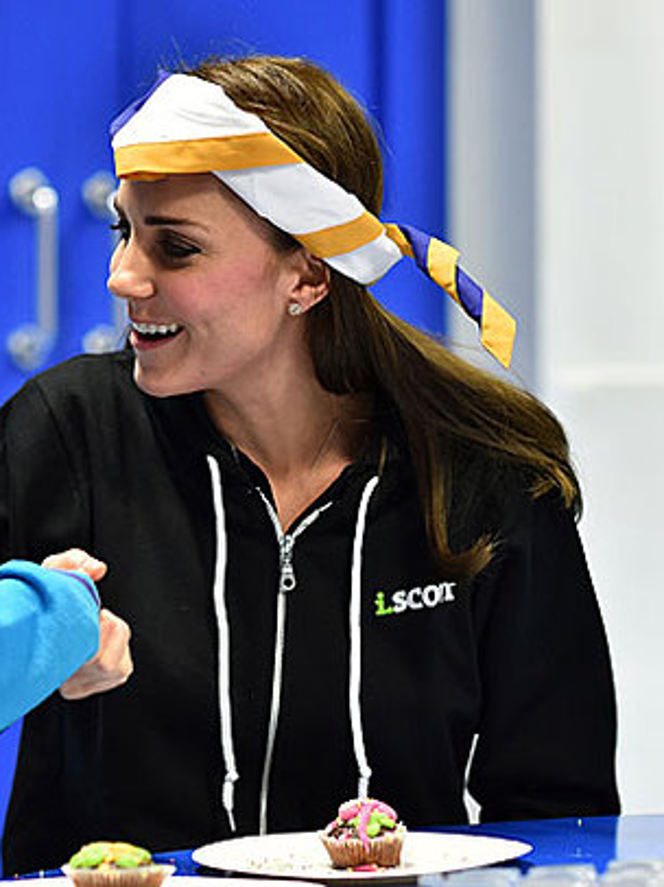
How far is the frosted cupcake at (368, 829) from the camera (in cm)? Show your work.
Edges: (321, 834), (405, 834)
Physical size ≈ 5.7 cm
Apparent size = 405 - 321 = 84 px
Focal length ≈ 7770 px
Distance = focal length × physical size / apparent size = 7770 × 5.7 / 84 = 527.2 cm
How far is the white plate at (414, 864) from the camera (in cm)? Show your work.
Edges: (191, 858), (532, 852)
Physical size ≈ 23.3 cm
Apparent size = √((532 - 191)² + (858 - 852)²) = 341 px
Distance = focal length × physical size / apparent size = 7770 × 23.3 / 341 = 530.9 cm
